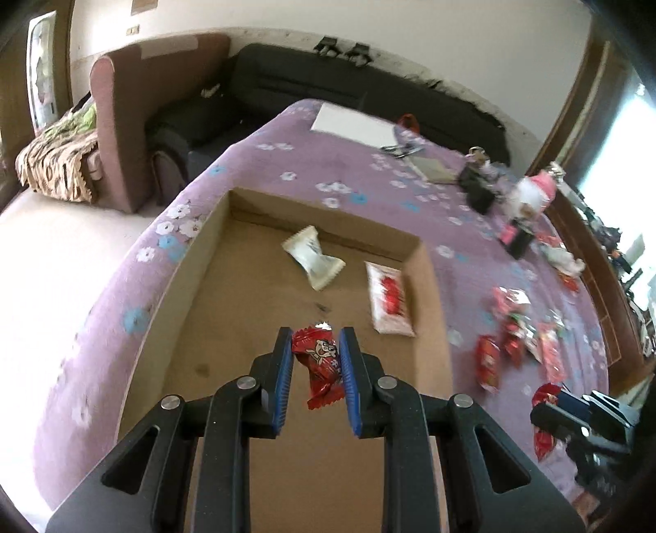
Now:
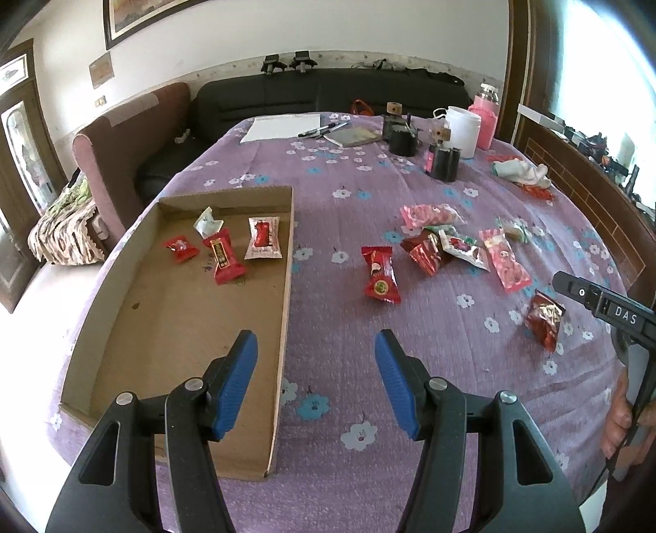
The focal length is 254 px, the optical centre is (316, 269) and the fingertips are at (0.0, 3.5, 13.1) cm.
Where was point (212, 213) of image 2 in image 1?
[318, 238]
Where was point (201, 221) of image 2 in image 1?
[304, 247]
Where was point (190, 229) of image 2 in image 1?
[274, 247]
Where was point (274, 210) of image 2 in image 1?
[387, 256]
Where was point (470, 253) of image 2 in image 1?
[535, 346]
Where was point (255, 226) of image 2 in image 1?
[380, 279]
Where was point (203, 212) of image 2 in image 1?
[303, 231]
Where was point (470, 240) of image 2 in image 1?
[535, 333]
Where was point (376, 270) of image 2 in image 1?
[490, 364]
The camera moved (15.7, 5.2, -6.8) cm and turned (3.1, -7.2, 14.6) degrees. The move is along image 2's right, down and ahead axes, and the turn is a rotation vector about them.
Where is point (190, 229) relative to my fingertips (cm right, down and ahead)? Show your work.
Match in image 1: (274, 247)
Lens distortion: too large to triangulate
Depth: about 30.3 cm
Right of the camera: about -16.7 cm
Down from the camera: about -5.2 cm
Offset = (right, down, depth) - fingertips = (-16.7, -5.2, 30.3) - (0.0, 3.5, 13.1) = (-16.7, -8.7, 17.2) cm
Between the fingers? no
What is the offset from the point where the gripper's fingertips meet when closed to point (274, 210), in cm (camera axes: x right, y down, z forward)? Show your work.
Match in image 1: (387, 256)
Lens distortion: small
Without the rotation = (387, 256) rotated by (-3.1, 7.2, -14.6) degrees = (418, 247)
Parallax in x = 418 - 274 = 144 px
Pixels from centre = 418 - 316 = 102 px
Depth = (focal length * move right - pixels from centre * move ahead) / parallax = (254 * 15.7 - 102 * (-6.8)) / 144 = (3987.8 - (-693.6)) / 144 = 4681.4 / 144 = 32.5 cm
Right of the camera: about -5.5 cm
Down from the camera: about -7.7 cm
Offset = (right, down, depth) - fingertips = (-5.5, -7.7, 32.5) - (0.0, 3.5, 13.1) = (-5.5, -11.2, 19.4) cm
Between the fingers? no
